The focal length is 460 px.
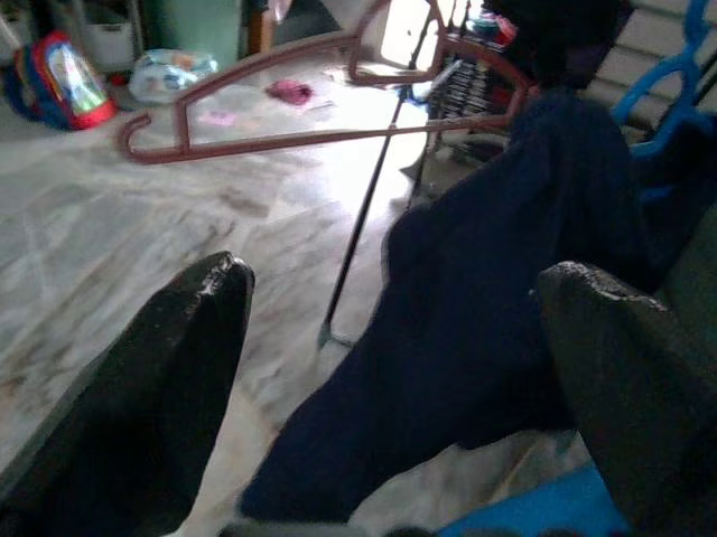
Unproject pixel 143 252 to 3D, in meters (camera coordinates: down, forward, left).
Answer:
(-0.034, 1.123, 0.531)

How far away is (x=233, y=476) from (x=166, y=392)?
0.81m

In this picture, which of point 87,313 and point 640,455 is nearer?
point 640,455

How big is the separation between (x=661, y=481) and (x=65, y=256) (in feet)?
4.08

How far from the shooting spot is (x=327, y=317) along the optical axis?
0.96 metres

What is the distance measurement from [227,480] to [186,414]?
801mm

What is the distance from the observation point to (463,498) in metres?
0.82

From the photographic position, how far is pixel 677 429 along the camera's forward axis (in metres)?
0.06

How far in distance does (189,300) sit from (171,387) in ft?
0.05

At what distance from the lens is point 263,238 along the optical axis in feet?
4.10

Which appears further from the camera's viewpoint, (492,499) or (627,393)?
(492,499)

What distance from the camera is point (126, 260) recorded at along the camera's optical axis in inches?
43.01

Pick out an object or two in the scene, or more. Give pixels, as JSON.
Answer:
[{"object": "dark garment", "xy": [494, 291]}, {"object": "reddish hanger", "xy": [326, 106]}]

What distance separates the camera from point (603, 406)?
0.08 meters

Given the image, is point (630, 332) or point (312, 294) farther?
point (312, 294)

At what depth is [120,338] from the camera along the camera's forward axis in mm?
67

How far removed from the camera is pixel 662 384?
6.5 centimetres

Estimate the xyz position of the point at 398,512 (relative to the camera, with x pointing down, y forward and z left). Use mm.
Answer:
(422, 780, -66)
